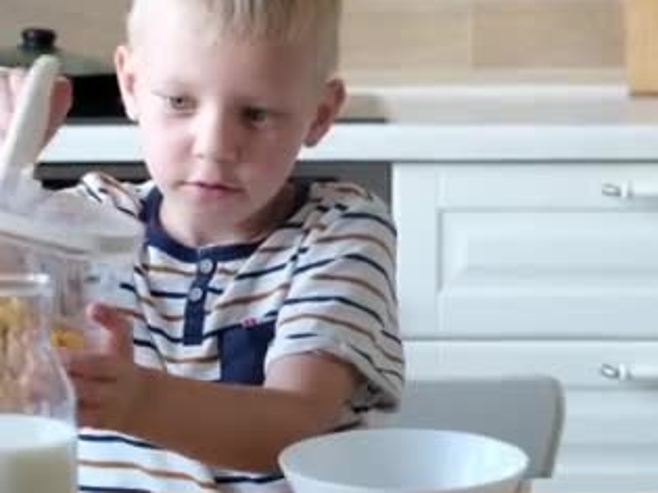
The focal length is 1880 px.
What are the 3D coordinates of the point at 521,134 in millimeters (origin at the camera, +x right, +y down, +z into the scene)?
(236, -137, 2318)

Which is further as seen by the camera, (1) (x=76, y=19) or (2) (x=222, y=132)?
(1) (x=76, y=19)

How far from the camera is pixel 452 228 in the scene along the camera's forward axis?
2.35 metres

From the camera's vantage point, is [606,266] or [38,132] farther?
[606,266]

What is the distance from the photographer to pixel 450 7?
112 inches

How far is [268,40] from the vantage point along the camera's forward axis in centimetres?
128

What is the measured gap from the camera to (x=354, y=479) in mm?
1161

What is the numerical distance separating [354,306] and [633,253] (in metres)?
1.03

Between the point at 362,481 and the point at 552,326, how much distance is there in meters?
1.24

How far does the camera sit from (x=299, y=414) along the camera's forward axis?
4.22 ft

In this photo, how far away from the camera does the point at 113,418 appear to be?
109 cm

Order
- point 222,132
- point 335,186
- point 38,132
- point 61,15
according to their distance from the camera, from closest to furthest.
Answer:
point 38,132, point 222,132, point 335,186, point 61,15

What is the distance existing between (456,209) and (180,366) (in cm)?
98

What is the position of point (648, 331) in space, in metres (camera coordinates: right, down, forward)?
(0.40, 0.11, 2.36)

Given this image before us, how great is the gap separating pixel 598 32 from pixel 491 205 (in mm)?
606

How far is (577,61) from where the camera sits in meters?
2.86

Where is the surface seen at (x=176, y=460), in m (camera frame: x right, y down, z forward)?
(-0.11, 0.15, 1.36)

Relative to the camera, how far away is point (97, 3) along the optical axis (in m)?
2.85

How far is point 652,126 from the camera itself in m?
2.31

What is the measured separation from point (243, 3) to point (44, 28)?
5.32 feet

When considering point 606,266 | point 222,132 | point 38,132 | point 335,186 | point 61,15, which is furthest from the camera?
point 61,15

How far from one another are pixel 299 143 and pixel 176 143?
93mm

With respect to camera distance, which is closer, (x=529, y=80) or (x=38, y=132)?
(x=38, y=132)
